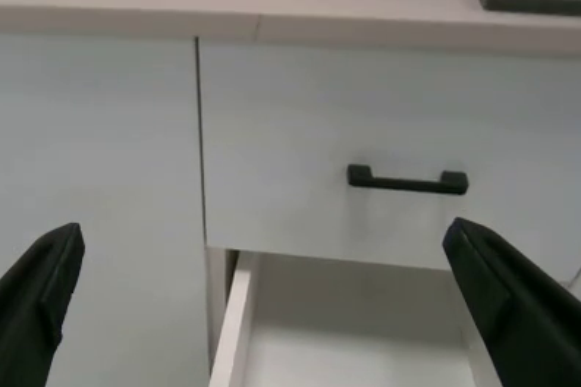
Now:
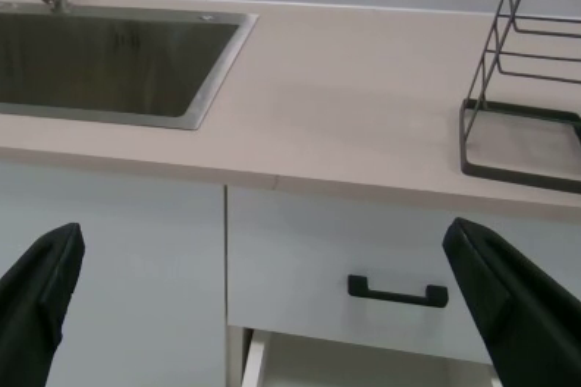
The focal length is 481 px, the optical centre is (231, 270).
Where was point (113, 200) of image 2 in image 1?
[62, 76]
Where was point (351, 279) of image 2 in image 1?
[351, 169]
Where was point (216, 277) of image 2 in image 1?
[190, 179]
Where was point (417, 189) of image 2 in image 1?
[432, 22]
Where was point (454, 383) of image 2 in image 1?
[467, 322]
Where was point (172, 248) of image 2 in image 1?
[136, 141]
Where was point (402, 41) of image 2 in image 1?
out of view
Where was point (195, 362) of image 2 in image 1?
[171, 301]
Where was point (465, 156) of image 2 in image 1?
out of view
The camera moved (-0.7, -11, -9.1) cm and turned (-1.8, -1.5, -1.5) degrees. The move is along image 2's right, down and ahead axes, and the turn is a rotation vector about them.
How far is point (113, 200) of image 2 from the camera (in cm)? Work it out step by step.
Same point in image 1: (62, 76)
Lens distortion: small
Corrected for the turn = (62, 76) rotated by (1.8, 1.5, 1.5) degrees = (79, 56)
Disparity in y = 56 − 200 = -144 px
Pixels from centre = 56 − 270 = -214 px
Depth = (focal length × move down − pixels from centre × move ahead) ÷ disparity = (481 × (-11) − (-214) × (-9.1)) ÷ (-144) = (-5291 − 1947.4) ÷ (-144) = -7238.4 ÷ (-144) = 50.3 cm
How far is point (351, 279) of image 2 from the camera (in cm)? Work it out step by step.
Same point in image 1: (351, 169)
Lens distortion: small
Corrected for the turn = (351, 169) rotated by (1.8, 1.5, 1.5) degrees = (368, 156)
Disparity in y = 156 − 279 = -123 px
Pixels from centre = 156 − 270 = -114 px
Depth = (focal length × move down − pixels from centre × move ahead) ÷ disparity = (481 × (-11) − (-114) × (-9.1)) ÷ (-123) = (-5291 − 1037.4) ÷ (-123) = -6328.4 ÷ (-123) = 51.5 cm
